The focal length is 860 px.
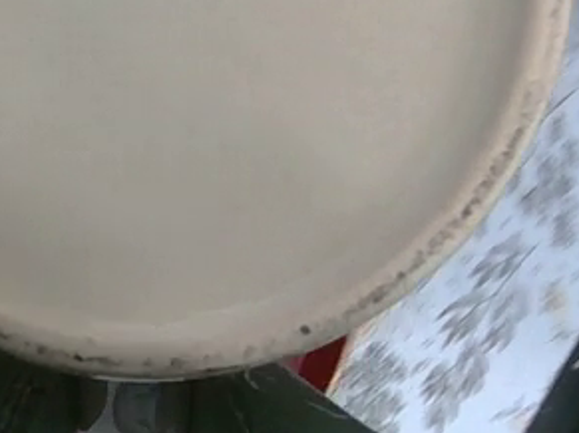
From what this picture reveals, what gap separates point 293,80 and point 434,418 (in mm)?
364

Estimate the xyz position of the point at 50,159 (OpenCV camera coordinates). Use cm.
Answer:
(-2.2, -0.5, 7.7)

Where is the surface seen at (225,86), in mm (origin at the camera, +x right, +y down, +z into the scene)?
(-6, -12, 79)

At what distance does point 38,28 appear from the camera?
0.249ft

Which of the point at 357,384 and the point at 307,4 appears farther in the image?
the point at 357,384

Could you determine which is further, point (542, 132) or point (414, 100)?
point (542, 132)

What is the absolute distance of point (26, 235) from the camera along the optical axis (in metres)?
0.077

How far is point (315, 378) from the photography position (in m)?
0.385

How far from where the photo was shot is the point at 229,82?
0.259 feet

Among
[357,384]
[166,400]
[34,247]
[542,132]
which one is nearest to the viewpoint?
[34,247]

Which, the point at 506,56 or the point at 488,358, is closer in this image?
the point at 506,56

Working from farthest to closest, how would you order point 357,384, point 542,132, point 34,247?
point 542,132 > point 357,384 > point 34,247

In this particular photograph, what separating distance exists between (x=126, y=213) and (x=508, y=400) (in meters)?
0.386

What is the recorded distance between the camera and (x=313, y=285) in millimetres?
81

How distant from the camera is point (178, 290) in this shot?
3.14 inches

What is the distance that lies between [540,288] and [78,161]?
404mm

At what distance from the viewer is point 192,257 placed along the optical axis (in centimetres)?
8.0

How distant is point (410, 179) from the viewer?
0.083 m

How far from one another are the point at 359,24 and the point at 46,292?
0.038 meters

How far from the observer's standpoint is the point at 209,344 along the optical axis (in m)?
0.081

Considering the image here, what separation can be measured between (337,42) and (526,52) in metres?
0.017

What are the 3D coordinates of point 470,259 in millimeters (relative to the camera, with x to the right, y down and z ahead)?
(87, 21, 445)
